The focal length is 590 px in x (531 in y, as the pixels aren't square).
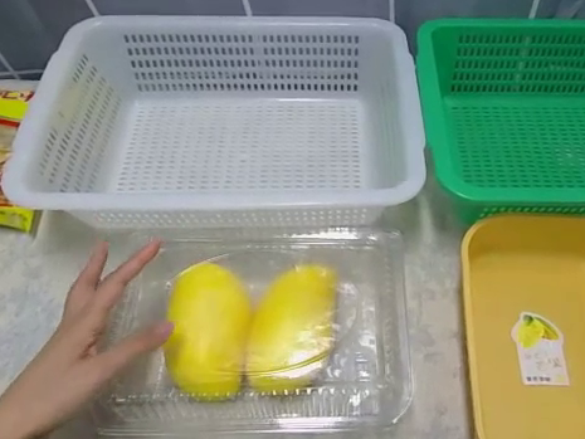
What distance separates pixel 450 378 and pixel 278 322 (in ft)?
0.498

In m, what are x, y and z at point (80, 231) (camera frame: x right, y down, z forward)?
(-0.200, 0.011, 0.600)

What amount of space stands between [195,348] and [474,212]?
0.292 metres

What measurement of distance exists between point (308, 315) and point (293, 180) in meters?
0.192

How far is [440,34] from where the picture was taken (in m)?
0.603

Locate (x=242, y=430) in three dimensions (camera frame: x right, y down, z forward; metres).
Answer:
(-0.036, 0.176, 0.477)

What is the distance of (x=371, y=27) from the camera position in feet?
2.006

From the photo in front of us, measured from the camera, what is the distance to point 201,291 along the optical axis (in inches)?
19.15

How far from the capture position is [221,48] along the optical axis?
64.1 centimetres

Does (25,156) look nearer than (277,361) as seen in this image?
No

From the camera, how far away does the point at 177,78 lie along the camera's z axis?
678 mm

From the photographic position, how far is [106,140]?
2.111 feet

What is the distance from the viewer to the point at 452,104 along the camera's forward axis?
0.660 m

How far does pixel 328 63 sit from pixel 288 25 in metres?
0.064

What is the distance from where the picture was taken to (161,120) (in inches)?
26.42

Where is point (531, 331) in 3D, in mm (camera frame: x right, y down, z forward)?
(205, 107, 500)

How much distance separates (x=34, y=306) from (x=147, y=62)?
0.300 metres

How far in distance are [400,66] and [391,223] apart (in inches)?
6.88

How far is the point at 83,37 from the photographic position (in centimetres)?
61.0
